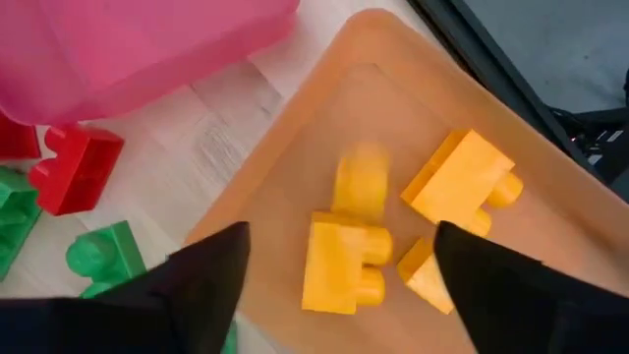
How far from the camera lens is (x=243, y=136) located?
9.69 inches

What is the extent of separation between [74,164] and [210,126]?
0.321 feet

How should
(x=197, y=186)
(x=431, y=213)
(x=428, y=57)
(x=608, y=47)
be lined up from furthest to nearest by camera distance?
(x=608, y=47)
(x=197, y=186)
(x=431, y=213)
(x=428, y=57)

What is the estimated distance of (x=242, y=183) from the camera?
22.9cm

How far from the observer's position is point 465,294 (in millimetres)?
88

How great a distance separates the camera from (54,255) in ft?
0.867

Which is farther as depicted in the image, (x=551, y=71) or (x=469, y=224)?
(x=551, y=71)

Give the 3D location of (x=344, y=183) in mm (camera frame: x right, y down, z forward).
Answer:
(22, 4, 234)

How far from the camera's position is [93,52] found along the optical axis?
241 millimetres

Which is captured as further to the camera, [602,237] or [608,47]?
[608,47]

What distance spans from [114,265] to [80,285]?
0.065 meters

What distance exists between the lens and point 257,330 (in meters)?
0.267

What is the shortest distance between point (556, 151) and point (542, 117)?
0.153ft

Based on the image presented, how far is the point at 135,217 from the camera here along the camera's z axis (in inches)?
10.17

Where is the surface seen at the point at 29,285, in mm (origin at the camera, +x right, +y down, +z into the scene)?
(-241, 91, 268)

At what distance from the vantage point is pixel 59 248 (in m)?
0.263

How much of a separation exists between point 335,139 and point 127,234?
7.12 inches
